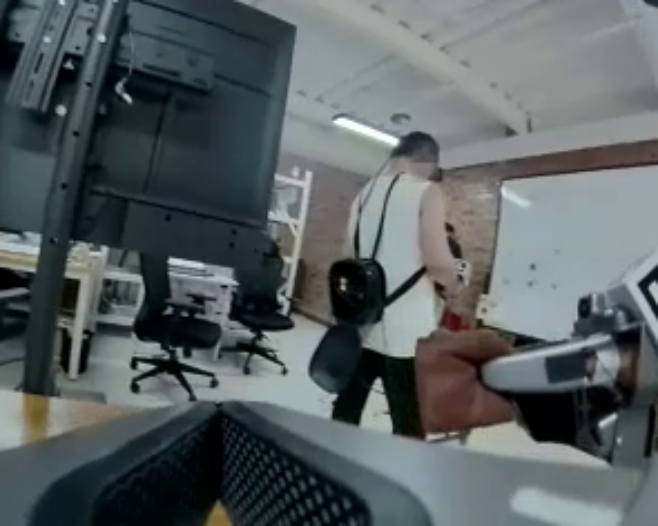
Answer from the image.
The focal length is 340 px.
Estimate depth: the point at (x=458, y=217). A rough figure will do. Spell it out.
Thirteen feet
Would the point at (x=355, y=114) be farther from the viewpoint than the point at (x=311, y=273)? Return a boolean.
False
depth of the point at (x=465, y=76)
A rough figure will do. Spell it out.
Nine feet
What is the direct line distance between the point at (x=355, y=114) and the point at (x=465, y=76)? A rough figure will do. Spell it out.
Five feet
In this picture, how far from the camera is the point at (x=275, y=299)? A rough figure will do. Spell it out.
Ten feet
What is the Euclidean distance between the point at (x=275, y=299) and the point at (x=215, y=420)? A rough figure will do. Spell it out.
Ten feet
